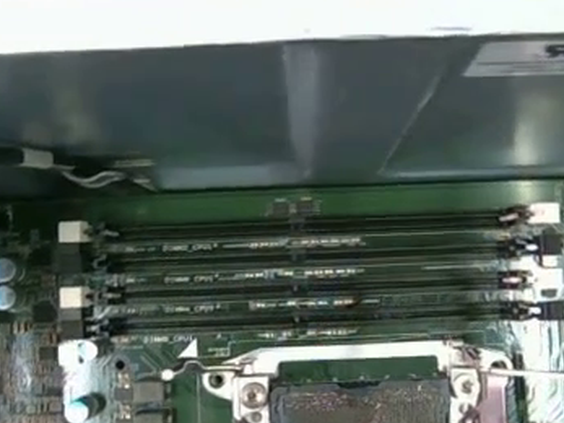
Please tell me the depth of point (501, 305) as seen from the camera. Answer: That's 210 millimeters.
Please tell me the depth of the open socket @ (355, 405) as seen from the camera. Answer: That's 207 millimeters.
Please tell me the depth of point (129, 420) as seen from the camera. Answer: That's 212 millimeters.
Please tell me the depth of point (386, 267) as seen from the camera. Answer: That's 214 millimeters.
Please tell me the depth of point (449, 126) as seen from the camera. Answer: That's 155 millimeters.
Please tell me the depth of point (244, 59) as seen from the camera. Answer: That's 113 millimeters.
